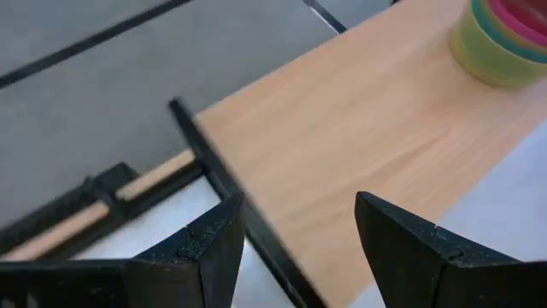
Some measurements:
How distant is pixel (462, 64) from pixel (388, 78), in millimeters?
85 mm

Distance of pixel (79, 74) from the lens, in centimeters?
127.3 cm

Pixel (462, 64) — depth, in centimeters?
29.2 cm

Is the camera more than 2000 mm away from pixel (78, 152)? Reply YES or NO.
NO

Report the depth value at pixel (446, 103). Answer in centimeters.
27.9 cm

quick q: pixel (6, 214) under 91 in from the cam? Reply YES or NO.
YES

